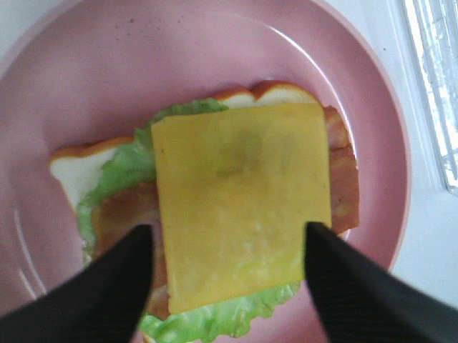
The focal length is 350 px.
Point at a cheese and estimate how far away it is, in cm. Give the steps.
Position in the image: (244, 171)
Opposite edges: (236, 109), (254, 292)
Span in the image = √((254 − 236)² + (292 − 109)²) = 184 px
Real span ≈ 8.6 cm
Depth = focal length × real span / span in the image = 350 × 8.6 / 184 = 16.4 cm
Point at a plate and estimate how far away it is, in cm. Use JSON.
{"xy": [107, 62], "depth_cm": 15.4}
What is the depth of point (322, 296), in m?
0.105
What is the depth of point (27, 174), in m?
0.151
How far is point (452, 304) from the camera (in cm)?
27.4
